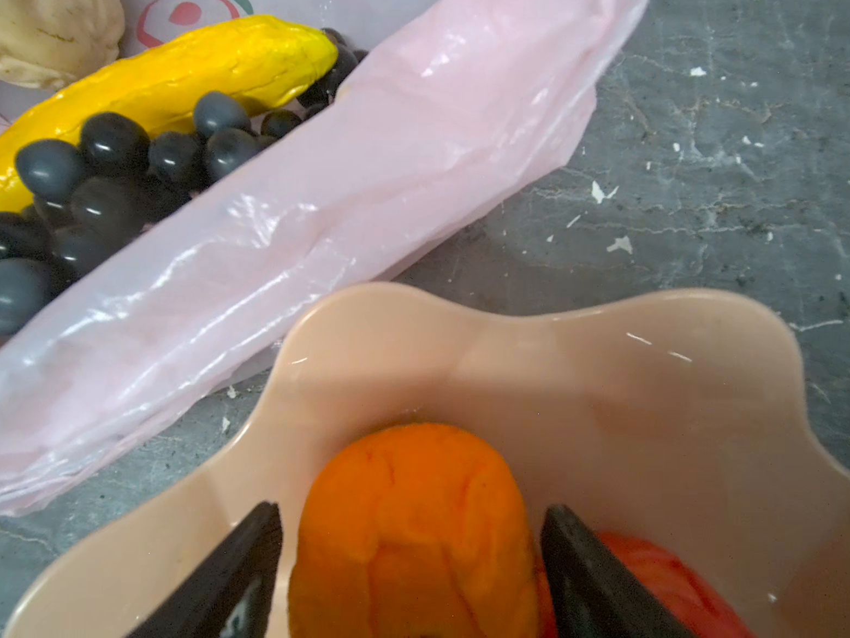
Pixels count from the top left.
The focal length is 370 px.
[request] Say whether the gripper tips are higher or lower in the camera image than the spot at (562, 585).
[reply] Higher
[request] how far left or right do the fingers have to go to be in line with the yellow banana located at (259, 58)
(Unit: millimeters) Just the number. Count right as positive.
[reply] -53
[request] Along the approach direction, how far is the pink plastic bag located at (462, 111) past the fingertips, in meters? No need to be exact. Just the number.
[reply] 0.04
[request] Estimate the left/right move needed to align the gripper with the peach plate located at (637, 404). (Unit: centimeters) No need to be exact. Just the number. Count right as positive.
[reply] 7
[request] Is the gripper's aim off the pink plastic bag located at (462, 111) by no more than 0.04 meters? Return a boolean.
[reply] False
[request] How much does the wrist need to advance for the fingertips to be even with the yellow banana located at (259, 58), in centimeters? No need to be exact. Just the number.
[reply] 9
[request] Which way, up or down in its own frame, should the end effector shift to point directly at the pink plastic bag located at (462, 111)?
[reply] up
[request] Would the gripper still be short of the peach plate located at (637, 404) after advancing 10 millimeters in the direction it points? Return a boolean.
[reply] True
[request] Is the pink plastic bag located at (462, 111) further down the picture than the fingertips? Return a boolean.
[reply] False
